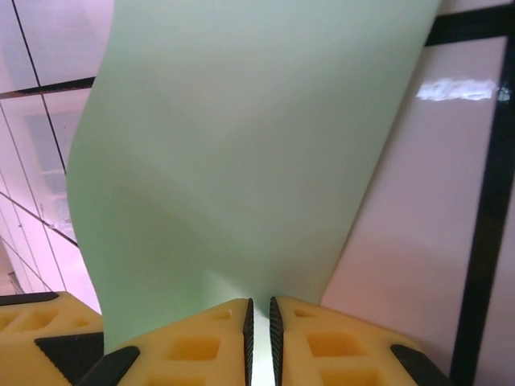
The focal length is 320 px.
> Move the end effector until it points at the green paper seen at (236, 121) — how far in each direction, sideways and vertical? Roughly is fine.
Left by 1 cm and up by 5 cm
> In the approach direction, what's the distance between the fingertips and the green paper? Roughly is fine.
1 cm
